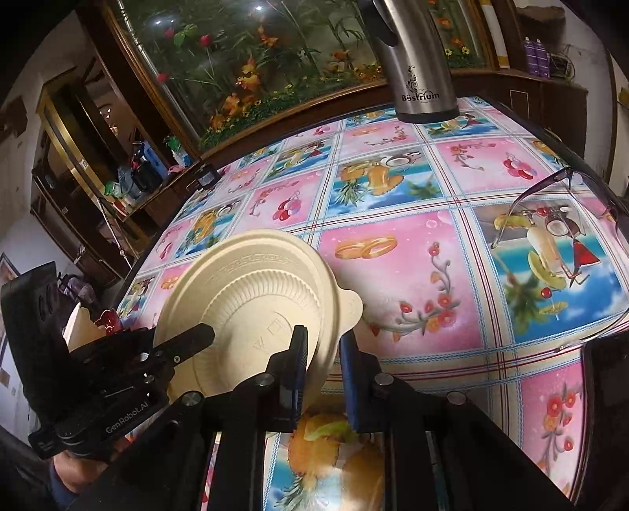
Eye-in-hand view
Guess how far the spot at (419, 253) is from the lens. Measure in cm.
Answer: 17.7
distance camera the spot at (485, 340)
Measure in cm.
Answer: 11.6
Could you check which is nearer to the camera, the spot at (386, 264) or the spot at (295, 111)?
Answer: spot at (386, 264)
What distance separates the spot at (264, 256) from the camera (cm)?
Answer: 17.1
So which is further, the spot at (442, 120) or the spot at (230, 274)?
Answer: spot at (442, 120)
